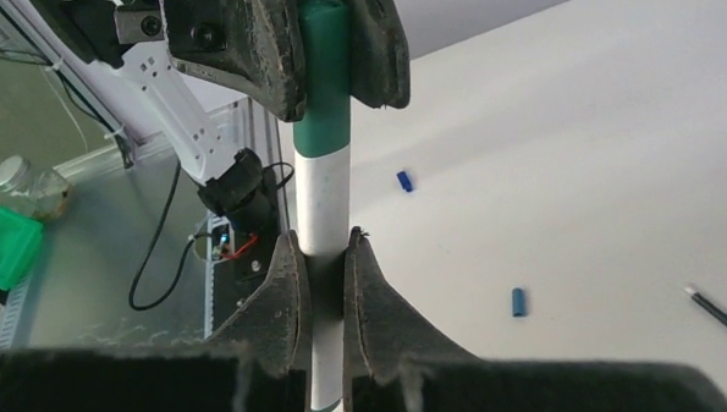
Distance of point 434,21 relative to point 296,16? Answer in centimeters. About 88.7 centimetres
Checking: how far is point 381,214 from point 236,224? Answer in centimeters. About 20.1 centimetres
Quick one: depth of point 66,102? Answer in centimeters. About 90.6 centimetres
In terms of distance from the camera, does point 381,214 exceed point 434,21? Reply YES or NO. NO
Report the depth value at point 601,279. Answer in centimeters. About 57.8 centimetres
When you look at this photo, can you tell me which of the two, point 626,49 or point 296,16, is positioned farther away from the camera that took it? Point 626,49
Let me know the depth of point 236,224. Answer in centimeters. About 72.6 centimetres
